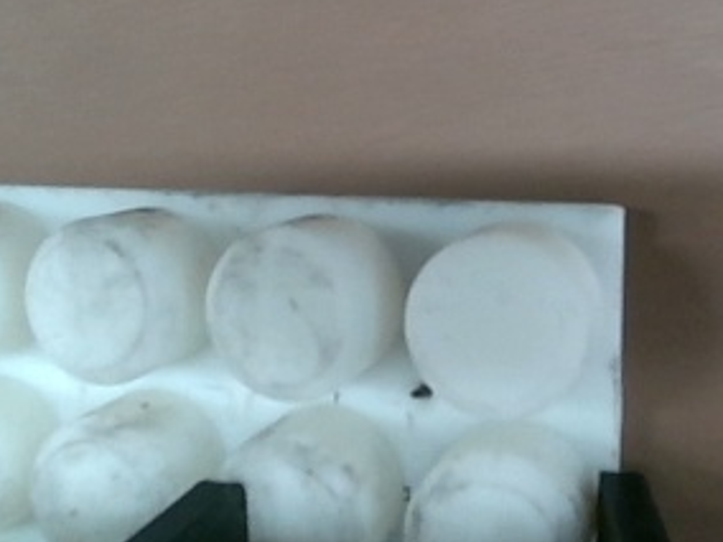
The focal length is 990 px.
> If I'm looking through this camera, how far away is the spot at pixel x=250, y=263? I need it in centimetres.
14.2 cm
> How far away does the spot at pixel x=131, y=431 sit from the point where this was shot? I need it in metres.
0.157 m
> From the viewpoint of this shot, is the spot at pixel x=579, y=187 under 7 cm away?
no
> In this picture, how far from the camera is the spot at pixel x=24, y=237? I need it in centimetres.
16.7 cm
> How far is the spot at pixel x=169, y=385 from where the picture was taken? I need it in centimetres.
16.5 cm
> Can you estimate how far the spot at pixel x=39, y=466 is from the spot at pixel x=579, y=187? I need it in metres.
0.094 m
